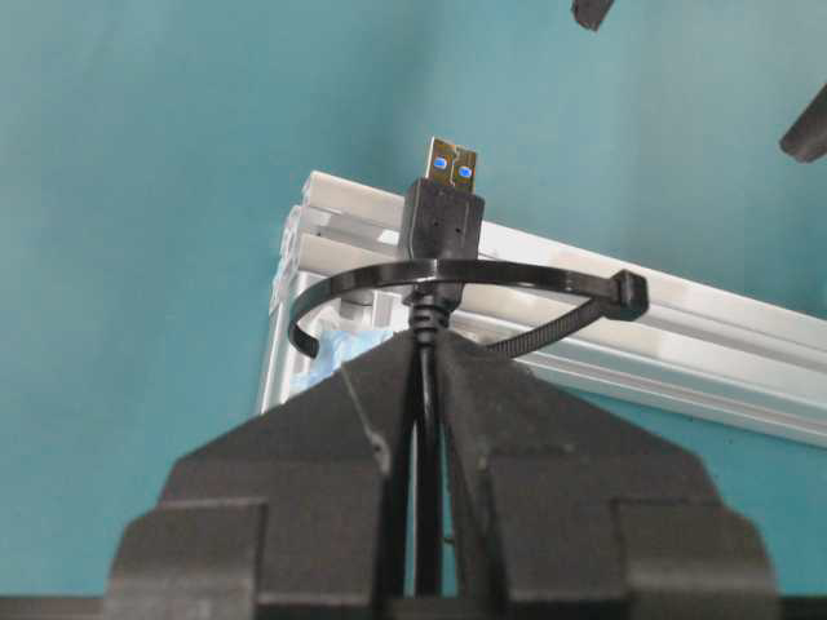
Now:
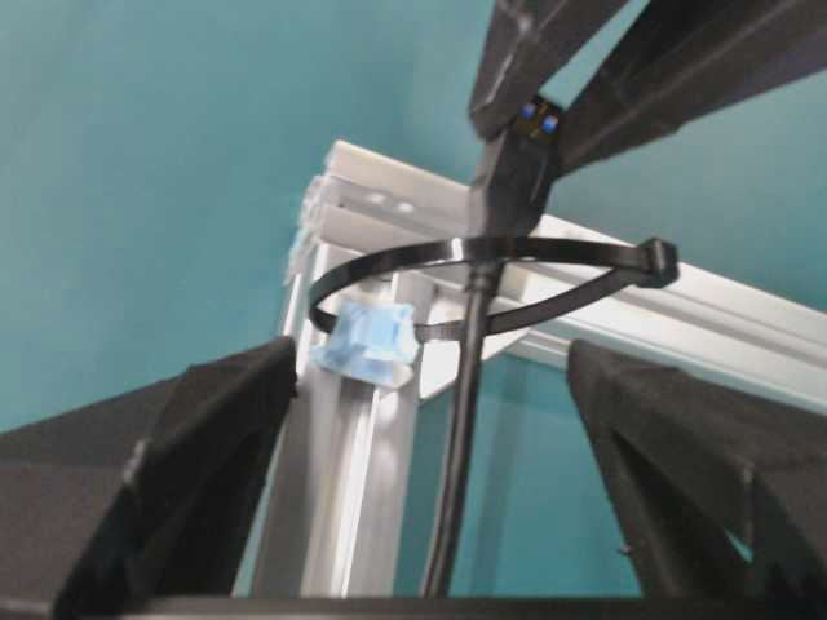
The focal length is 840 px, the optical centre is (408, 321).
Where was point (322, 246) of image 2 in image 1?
[301, 273]
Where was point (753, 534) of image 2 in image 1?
on the gripper
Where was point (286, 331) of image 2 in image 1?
[271, 362]
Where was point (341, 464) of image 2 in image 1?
hidden
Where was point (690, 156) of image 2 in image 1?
[664, 169]
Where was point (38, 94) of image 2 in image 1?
[18, 141]
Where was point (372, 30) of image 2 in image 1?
[344, 62]
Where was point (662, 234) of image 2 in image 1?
[639, 246]
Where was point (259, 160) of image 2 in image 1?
[238, 194]
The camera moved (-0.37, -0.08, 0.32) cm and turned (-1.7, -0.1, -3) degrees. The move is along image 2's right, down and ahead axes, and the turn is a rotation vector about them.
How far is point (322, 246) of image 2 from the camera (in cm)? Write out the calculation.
Match in image 1: (301, 273)
Lens distortion: small
Without the rotation = (301, 273) rotated by (1.7, 0.1, 3) degrees = (306, 242)
Shift in x = 306 - 322 = -16 px
Pixels from centre = 306 - 408 = -102 px
Depth = (focal length * move right - pixels from centre * move ahead) / shift = (840 * (-0.37) - (-102) * 0.32) / (-16) = (-310.8 - (-32.64)) / (-16) = -278.16 / (-16) = 17.4 cm
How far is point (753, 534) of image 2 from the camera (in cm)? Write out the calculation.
Match in image 1: it moves with the camera, so can't triangulate
Depth by eye ~ 7.9 cm
